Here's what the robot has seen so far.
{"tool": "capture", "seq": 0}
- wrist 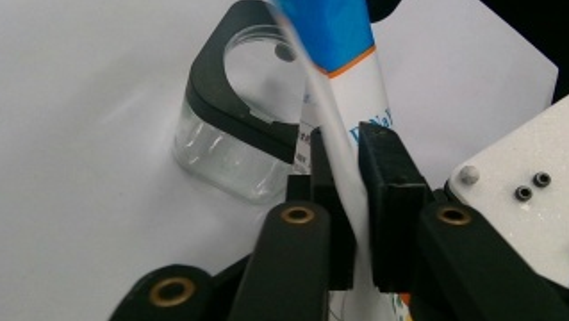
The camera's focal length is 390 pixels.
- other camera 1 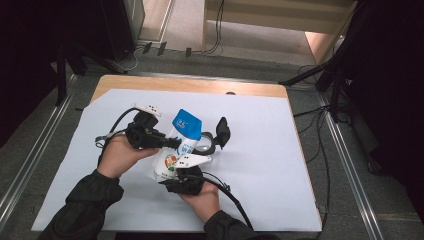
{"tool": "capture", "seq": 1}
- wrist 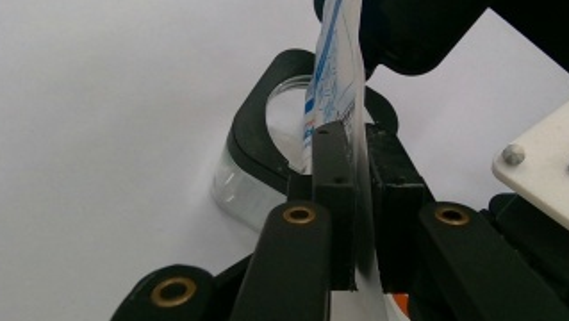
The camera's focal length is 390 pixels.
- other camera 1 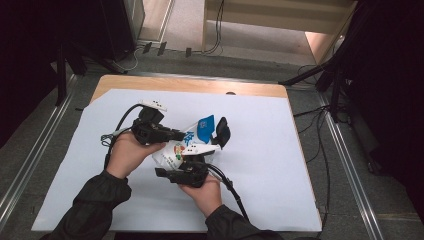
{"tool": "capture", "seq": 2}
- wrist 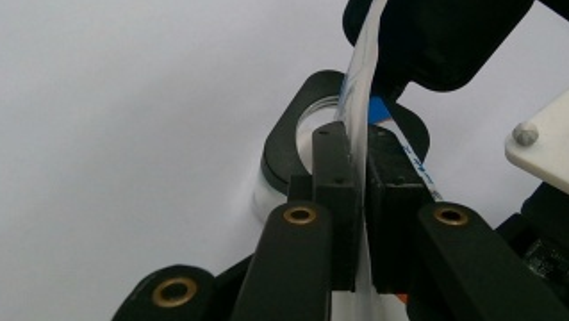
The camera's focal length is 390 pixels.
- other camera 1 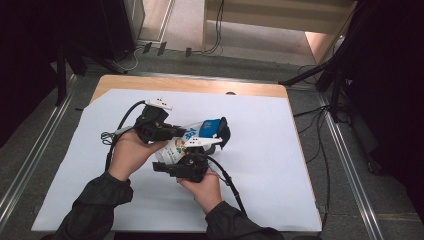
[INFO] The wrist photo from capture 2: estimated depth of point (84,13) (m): 0.299
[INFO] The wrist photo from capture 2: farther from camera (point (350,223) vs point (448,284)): point (350,223)
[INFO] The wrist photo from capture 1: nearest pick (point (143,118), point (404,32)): point (404,32)
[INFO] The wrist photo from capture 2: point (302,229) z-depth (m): 0.072
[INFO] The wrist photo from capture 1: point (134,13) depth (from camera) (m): 0.281
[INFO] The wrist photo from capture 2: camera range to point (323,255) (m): 0.065
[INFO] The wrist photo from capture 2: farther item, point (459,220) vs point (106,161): point (106,161)
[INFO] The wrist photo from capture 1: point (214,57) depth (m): 0.284
